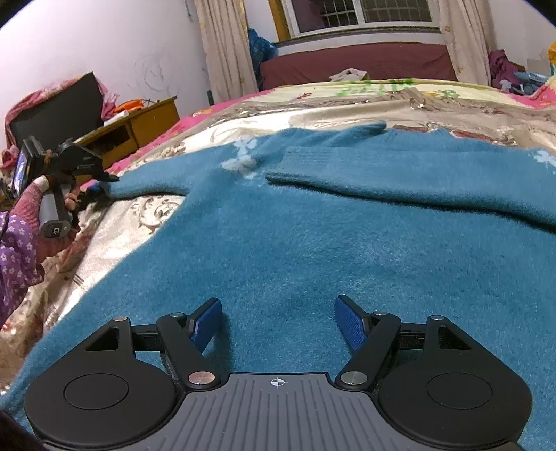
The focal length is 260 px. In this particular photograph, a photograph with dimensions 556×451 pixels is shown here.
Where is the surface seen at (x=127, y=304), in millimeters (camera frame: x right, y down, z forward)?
(-112, 48, 165)

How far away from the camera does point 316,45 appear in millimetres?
1713

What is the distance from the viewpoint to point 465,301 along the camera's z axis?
11.3cm

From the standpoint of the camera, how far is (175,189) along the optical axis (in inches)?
12.06

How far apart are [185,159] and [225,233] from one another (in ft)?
0.780

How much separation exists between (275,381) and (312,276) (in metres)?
0.103

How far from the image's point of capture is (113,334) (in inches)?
2.83

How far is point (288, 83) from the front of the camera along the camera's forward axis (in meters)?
1.880

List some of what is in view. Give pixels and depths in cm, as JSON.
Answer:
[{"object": "shiny gold bedspread", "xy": [115, 228], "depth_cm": 27.8}]

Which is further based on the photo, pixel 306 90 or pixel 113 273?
pixel 306 90

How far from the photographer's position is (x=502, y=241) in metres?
0.135

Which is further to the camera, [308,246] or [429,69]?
[429,69]

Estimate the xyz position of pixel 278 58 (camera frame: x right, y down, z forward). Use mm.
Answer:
(-6, -1566, 1846)

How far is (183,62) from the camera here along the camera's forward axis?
1.797 metres

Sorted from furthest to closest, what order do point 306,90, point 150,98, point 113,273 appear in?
point 150,98
point 306,90
point 113,273

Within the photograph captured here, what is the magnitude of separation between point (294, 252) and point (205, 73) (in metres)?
2.539

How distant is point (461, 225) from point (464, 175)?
84 millimetres

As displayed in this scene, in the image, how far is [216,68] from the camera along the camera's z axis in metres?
1.903
